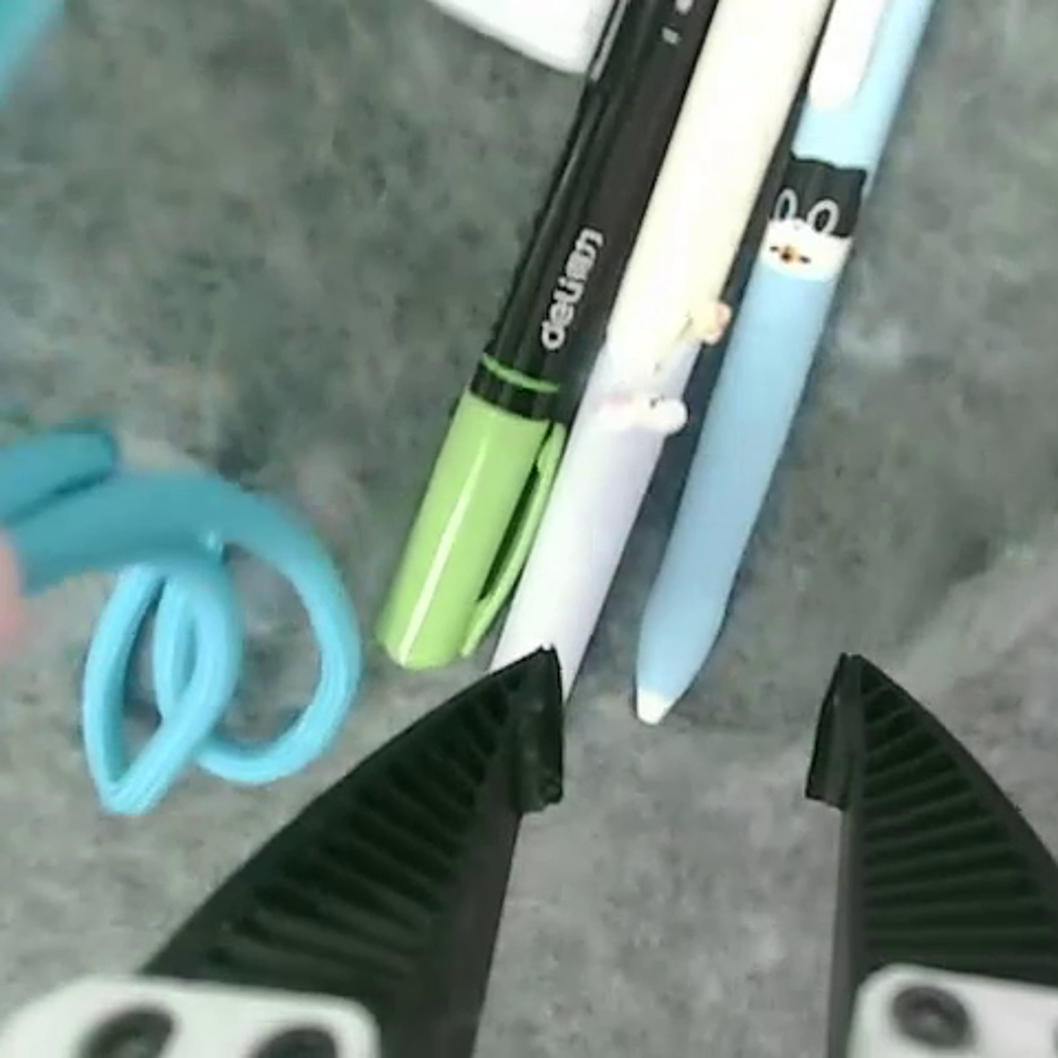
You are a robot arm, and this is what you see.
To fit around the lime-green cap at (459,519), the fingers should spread 1.5 cm.
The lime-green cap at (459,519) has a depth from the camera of 13.3 cm.
